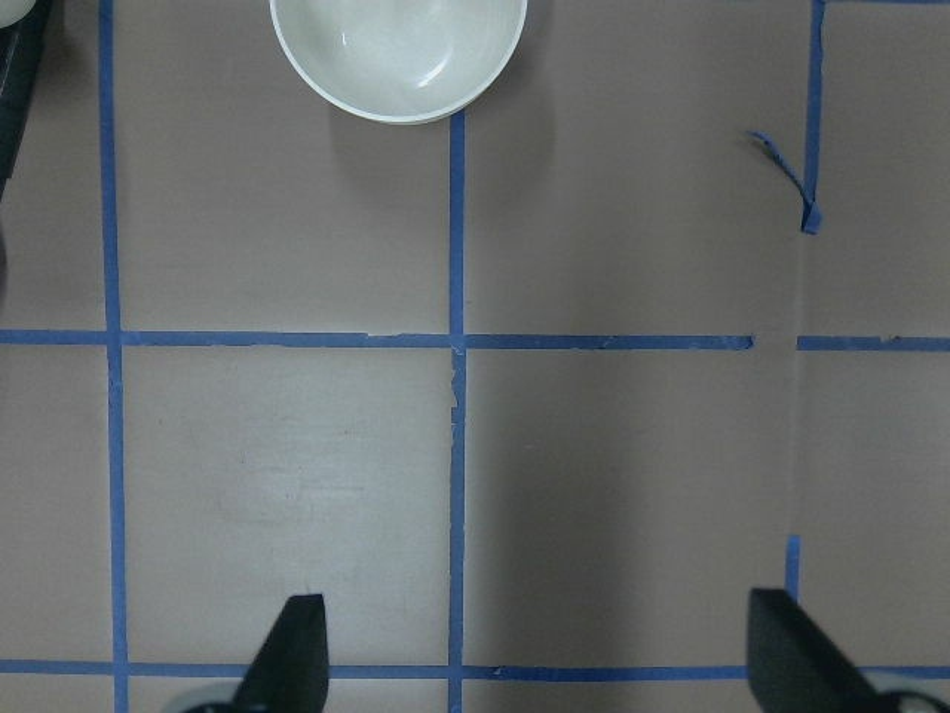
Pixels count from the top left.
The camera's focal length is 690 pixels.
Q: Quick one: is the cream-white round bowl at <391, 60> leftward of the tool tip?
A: yes
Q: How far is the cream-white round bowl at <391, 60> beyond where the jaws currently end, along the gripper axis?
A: That'd be 33.0 cm.
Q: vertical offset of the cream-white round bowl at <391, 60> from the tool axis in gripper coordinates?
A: It's 22.3 cm up.
